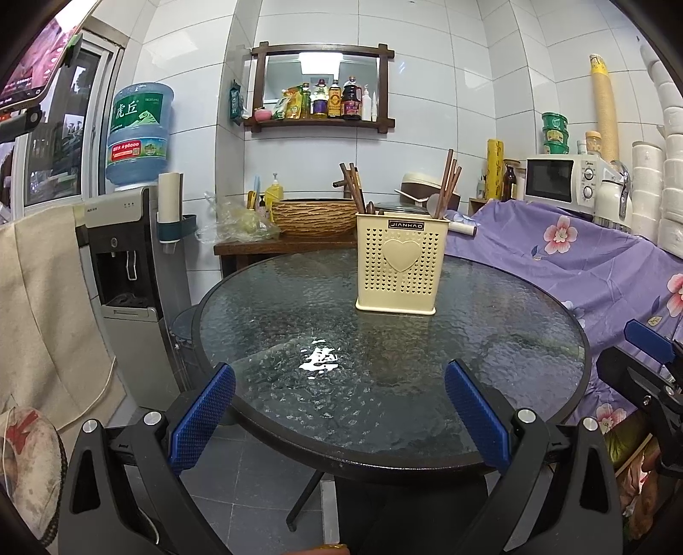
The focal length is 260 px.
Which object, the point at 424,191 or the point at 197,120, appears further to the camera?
the point at 424,191

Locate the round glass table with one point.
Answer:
(299, 333)

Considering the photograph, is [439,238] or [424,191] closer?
[439,238]

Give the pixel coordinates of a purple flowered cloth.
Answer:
(598, 265)

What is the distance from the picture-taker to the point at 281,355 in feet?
1.019

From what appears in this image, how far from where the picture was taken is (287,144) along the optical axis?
1.200 meters

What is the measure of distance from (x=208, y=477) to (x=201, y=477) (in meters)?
0.029

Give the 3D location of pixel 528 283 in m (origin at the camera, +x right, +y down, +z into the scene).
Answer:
(0.506, -0.011, 0.575)

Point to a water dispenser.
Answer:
[128,265]

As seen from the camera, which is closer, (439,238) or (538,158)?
(439,238)

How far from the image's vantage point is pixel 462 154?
4.183ft

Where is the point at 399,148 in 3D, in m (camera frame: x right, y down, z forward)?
(0.318, -0.750, 1.252)

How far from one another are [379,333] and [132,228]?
81.6 cm

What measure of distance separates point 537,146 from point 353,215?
3.479 feet

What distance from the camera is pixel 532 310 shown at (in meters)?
0.428

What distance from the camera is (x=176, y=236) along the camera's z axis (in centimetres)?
74.0

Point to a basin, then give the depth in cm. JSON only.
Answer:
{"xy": [312, 218], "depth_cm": 94.0}

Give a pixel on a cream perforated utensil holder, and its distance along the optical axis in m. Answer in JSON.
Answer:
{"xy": [399, 265], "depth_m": 0.390}

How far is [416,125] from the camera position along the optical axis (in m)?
1.205

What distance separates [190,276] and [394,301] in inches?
36.87

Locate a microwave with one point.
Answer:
(564, 179)

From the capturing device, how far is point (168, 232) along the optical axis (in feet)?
2.351

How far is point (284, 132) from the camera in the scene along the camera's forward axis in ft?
3.848
